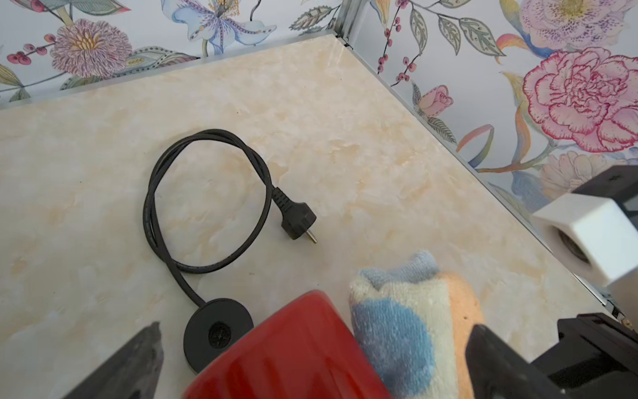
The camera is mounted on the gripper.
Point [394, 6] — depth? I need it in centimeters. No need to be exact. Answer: About 57 centimeters.
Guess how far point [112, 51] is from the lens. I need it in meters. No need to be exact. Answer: Close to 0.40 meters.
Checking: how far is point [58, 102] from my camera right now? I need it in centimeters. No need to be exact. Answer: 37 centimeters from the camera.
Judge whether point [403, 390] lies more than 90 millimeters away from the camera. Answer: yes
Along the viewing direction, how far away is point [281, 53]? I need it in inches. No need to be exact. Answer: Roughly 21 inches from the viewpoint.
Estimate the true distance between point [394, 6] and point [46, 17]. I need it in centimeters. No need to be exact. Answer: It's about 53 centimeters.
